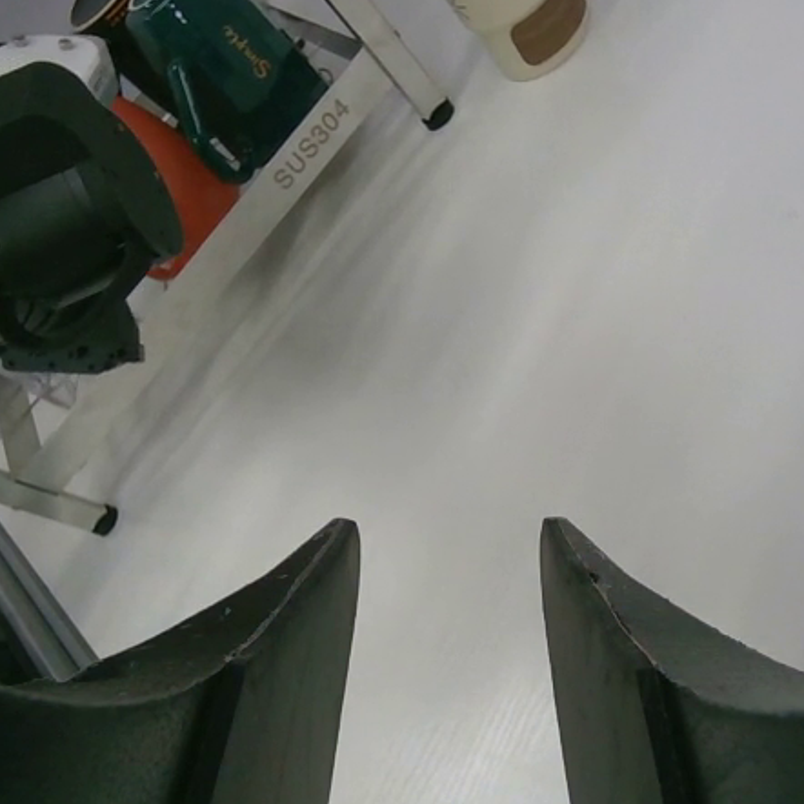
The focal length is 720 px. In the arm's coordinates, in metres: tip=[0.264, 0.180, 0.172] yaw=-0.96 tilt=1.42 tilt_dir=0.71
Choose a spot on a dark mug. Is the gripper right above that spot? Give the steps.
Dark mug: pixel (241, 84)
Where the gripper would land: (678, 669)
Offset right in the image ≈ -0.186 m
Offset up in the image ≈ 0.351 m
Image right, in the arm's axes = (cos(yaw), sin(yaw)) = (cos(-0.96), sin(-0.96)) = (0.574, -0.819)
Image up, in the arm's axes = (-sin(yaw), cos(yaw)) = (0.819, 0.574)
Move = offset right * image right + offset up * image up = -0.186 * (0.574, -0.819) + 0.351 * (0.819, 0.574) = (0.181, 0.354) m
Goal = tip + move = (0.264, 0.180) + (0.181, 0.354) = (0.445, 0.534) m
Distance to move = sqrt(0.181^2 + 0.354^2) = 0.398 m
Lined up (within 0.02 m)? 0.398 >= 0.02, so no
